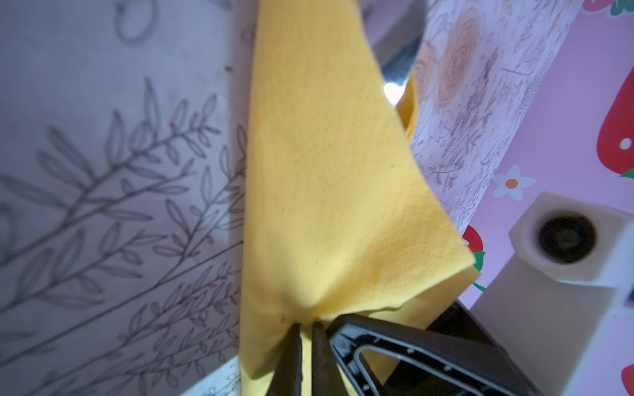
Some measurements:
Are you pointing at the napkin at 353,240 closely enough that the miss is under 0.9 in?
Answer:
No
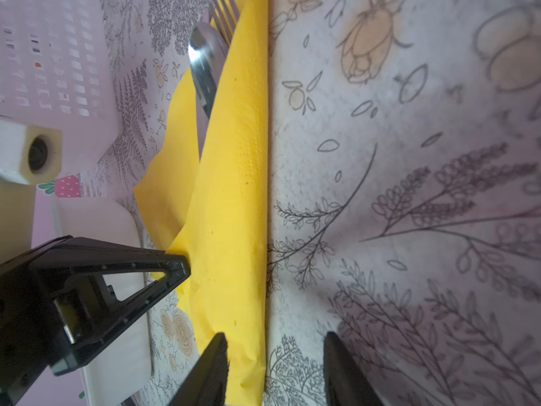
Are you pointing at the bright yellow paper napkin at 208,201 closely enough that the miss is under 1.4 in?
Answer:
No
